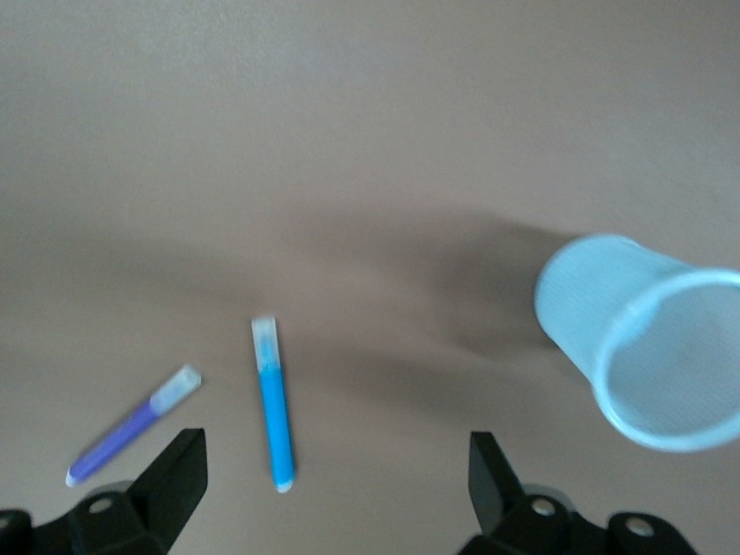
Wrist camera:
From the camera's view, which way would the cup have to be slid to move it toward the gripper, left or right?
left
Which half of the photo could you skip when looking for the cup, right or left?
left
